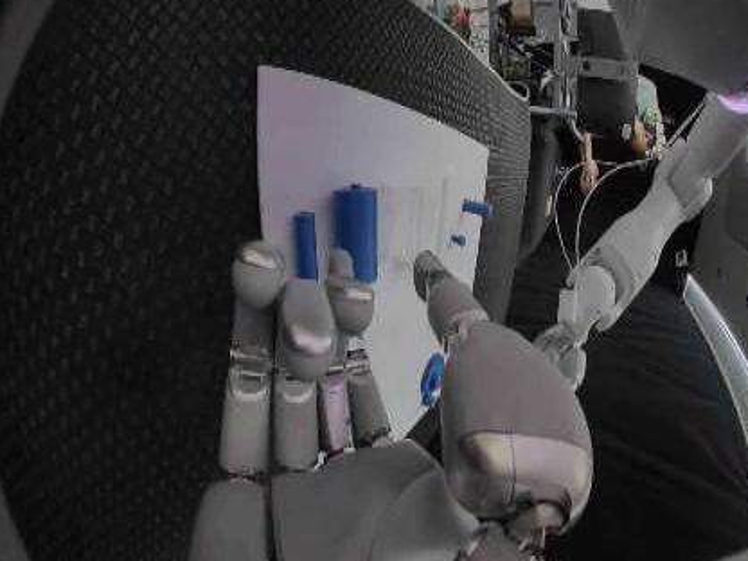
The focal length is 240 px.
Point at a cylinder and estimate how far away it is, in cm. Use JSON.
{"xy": [355, 205], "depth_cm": 15.7}
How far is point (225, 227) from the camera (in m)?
0.12
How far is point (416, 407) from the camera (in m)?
0.40
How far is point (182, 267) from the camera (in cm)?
10.7
